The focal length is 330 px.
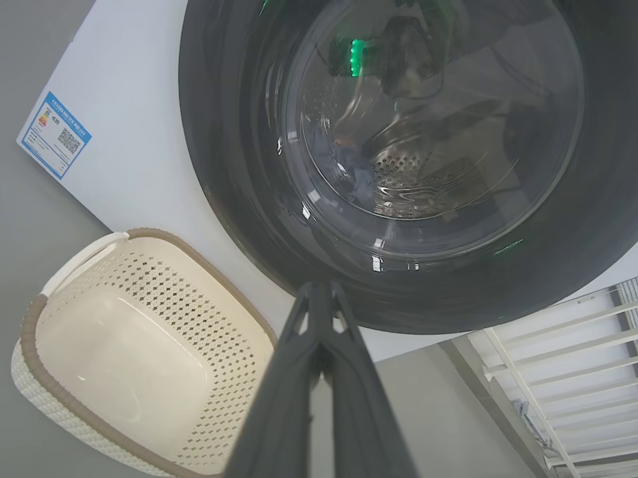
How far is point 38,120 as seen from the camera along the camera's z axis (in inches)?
15.69

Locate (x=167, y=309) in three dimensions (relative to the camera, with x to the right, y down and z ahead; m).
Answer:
(-0.226, 0.105, 0.487)

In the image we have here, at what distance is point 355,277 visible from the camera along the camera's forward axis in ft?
1.282

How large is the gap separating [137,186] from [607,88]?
0.509m

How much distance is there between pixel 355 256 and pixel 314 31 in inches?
9.56

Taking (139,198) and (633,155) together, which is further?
(139,198)

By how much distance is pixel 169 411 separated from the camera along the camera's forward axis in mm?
444

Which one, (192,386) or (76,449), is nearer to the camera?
(76,449)

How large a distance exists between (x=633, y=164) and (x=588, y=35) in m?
0.119

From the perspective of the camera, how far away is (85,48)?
339 mm

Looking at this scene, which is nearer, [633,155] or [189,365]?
[633,155]

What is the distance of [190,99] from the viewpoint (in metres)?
0.315

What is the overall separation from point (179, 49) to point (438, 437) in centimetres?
123.6

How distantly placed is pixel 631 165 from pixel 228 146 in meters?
0.377

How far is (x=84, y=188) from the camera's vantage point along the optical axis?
441 mm

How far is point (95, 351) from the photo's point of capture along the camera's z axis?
16.30 inches

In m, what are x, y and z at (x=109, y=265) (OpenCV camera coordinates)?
(-0.264, 0.033, 0.410)

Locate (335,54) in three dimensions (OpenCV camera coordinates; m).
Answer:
(0.017, -0.187, 0.322)

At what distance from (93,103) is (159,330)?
0.320 meters

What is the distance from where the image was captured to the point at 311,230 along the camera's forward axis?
1.245 ft

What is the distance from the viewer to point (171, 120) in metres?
0.362
